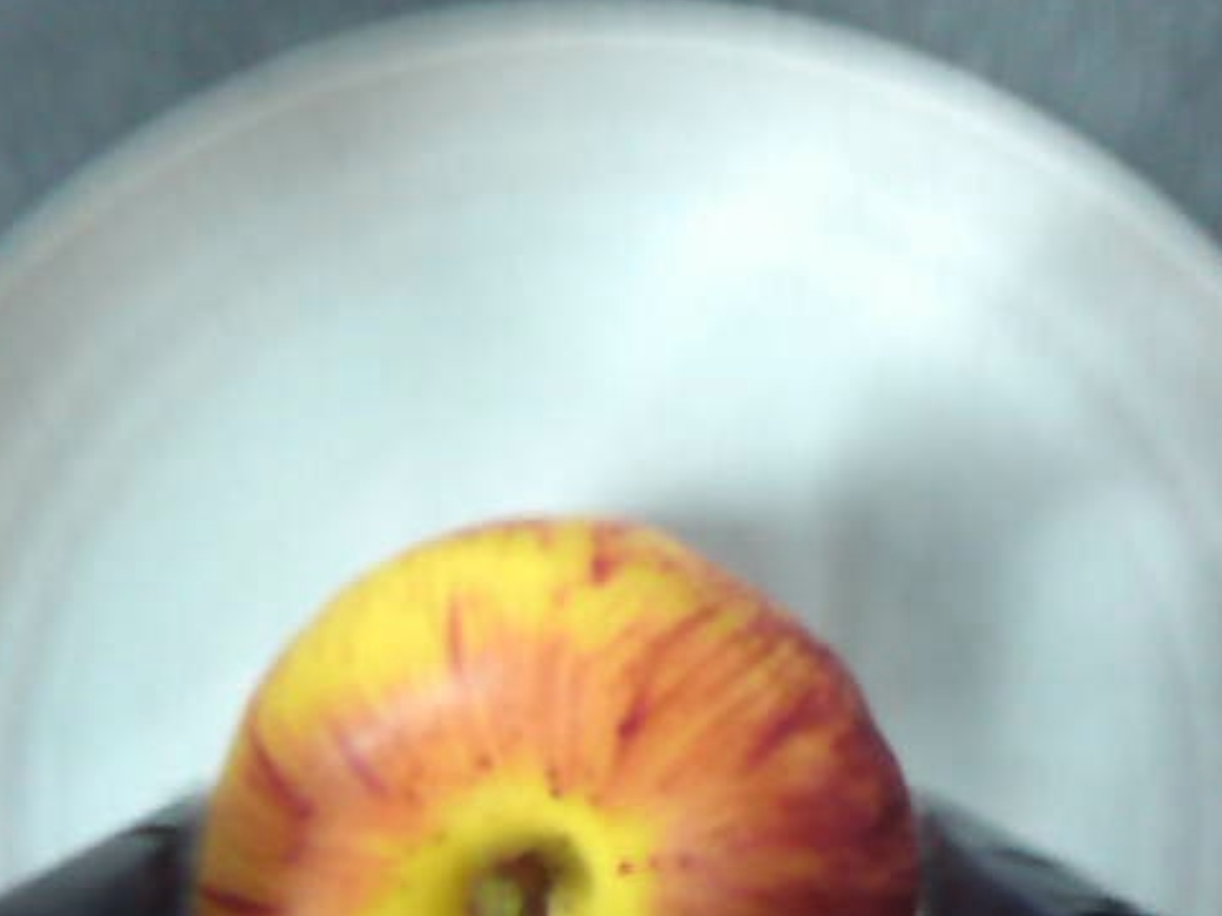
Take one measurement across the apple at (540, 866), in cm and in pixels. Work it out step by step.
True size ≈ 6.5 cm
Edges: (197, 866), (914, 866)
Size in pixels = 914 − 197 = 717 px
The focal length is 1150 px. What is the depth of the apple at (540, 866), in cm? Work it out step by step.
Depth = focal length × true size / size in pixels = 1150 × 6.5 / 717 = 10.4 cm
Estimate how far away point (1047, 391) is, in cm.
16.0
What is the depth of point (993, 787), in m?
0.15
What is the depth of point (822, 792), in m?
0.10
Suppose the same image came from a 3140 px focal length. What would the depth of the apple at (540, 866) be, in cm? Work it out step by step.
Depth = focal length × true size / size in pixels = 3140 × 6.5 / 717 = 28.5 cm
